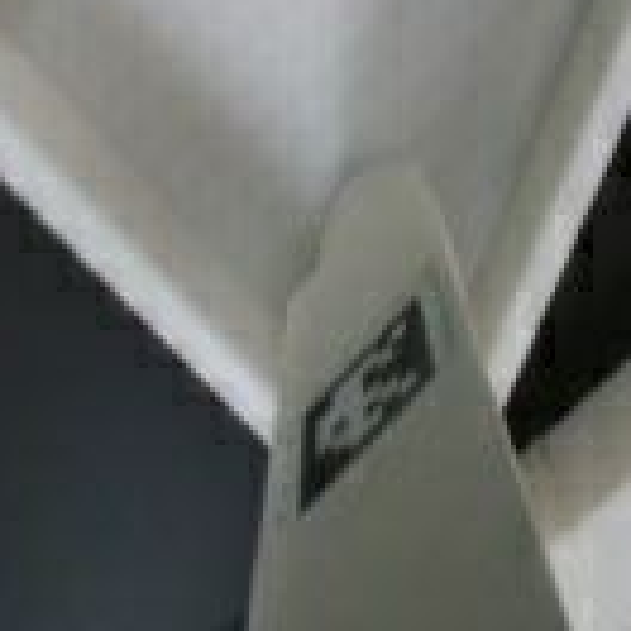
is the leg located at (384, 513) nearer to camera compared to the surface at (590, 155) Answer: Yes.
